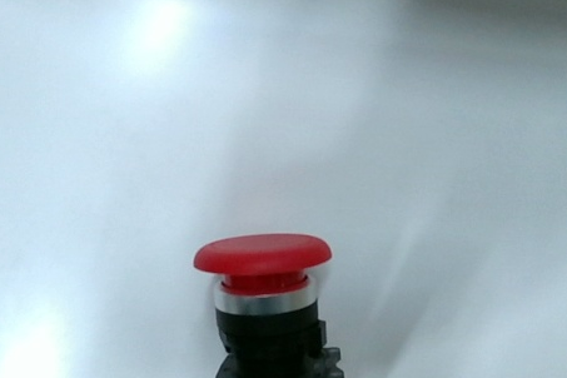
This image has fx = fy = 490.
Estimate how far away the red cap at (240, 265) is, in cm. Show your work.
True size ≈ 3.8 cm
Opposite edges: (195, 267), (324, 262)
Size in the image = √((324 - 195)² + (267 - 262)²) = 129 px
Depth = focal length × true size / size in the image = 490 × 3.8 / 129 = 14.4 cm
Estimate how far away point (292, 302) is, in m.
0.137
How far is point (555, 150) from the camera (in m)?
0.190
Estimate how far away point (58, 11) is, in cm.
17.4
